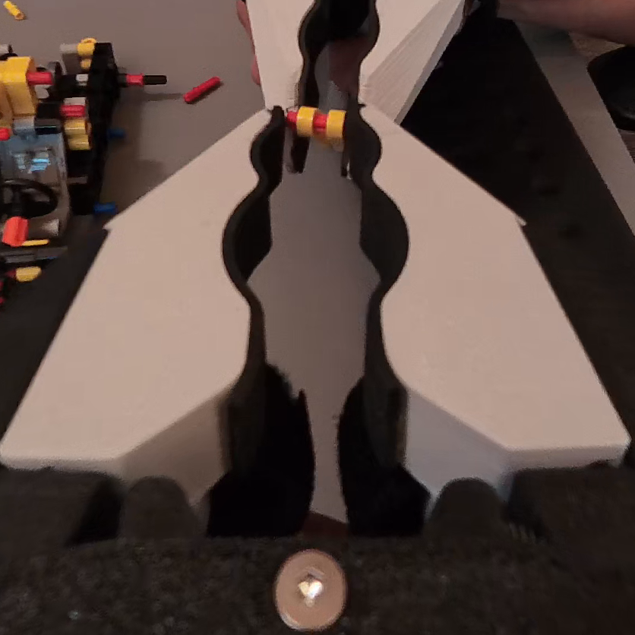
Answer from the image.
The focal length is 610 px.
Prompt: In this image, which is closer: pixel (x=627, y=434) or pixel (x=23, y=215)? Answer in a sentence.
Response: Of the two, pixel (x=627, y=434) and pixel (x=23, y=215), the one nearest the camera is pixel (x=627, y=434).

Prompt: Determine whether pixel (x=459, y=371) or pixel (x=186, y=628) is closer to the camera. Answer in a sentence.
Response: Between pixel (x=459, y=371) and pixel (x=186, y=628), the lens is nearest to pixel (x=186, y=628).

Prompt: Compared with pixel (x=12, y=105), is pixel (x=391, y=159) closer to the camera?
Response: Yes

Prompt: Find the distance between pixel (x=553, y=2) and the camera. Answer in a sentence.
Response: The distance between the camera and pixel (x=553, y=2) comes out to 305mm.

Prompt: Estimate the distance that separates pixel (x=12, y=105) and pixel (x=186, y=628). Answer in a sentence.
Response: The estimated distance from pixel (x=186, y=628) to pixel (x=12, y=105) is 222mm.

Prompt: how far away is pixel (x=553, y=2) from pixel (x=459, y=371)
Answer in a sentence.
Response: The distance from pixel (x=459, y=371) to pixel (x=553, y=2) is 313mm.

